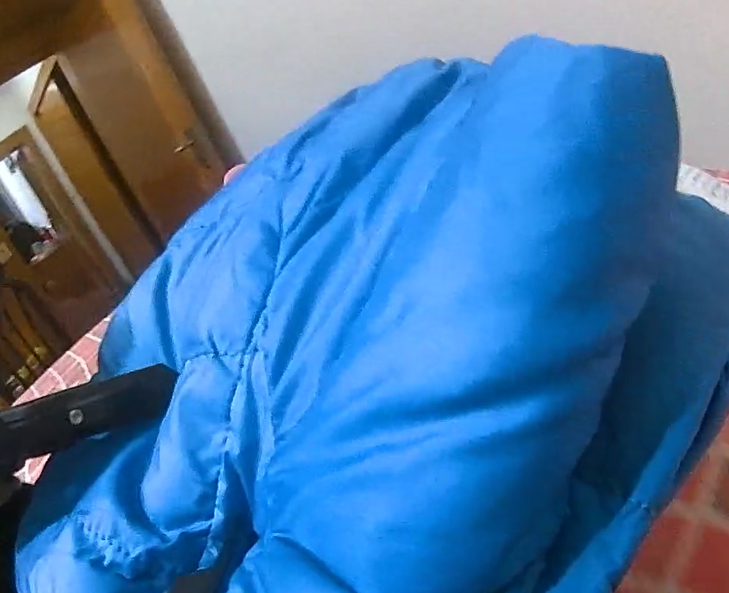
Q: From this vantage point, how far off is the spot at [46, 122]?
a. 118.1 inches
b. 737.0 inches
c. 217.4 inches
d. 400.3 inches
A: a
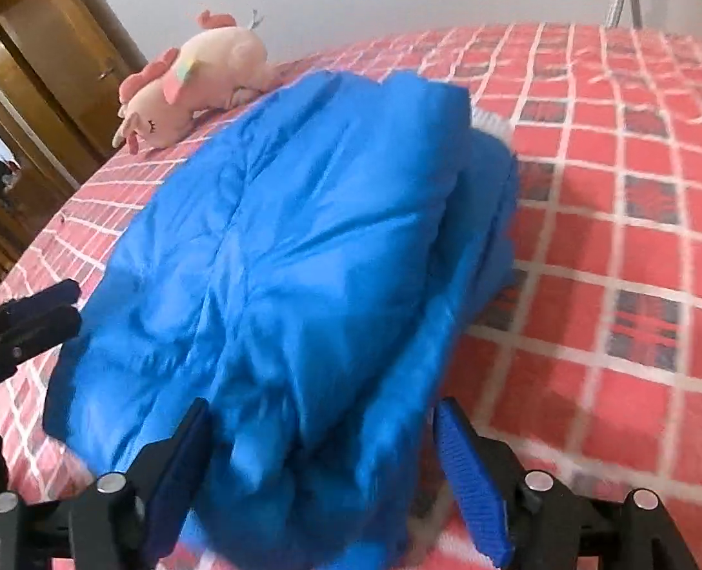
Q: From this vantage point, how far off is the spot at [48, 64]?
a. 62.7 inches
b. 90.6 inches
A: a
